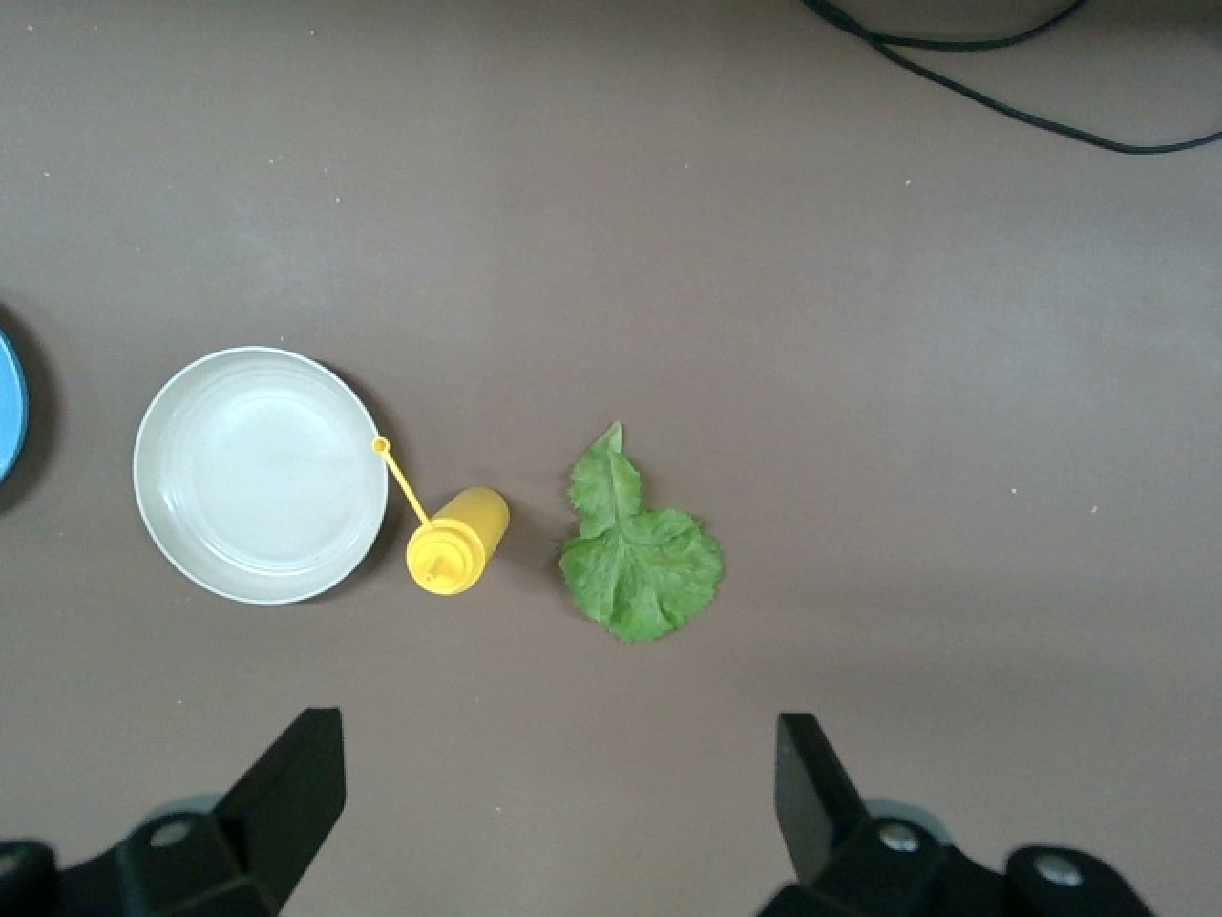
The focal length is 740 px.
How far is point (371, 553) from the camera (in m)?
0.582
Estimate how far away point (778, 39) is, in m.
0.537
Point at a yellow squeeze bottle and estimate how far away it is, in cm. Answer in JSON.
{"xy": [451, 545], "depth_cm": 42.7}
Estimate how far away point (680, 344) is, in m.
0.560
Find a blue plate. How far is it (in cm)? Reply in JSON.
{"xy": [14, 402], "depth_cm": 56.3}
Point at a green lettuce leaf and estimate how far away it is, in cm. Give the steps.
Location: (642, 568)
Edges: (571, 482), (686, 620)
Apparent span = sqrt((686 - 571)^2 + (620 - 482)^2) = 180 px
Physical span: about 13.9 cm
Distance from the camera = focal length * physical span / apparent span = 740 * 13.9 / 180 = 57.1 cm
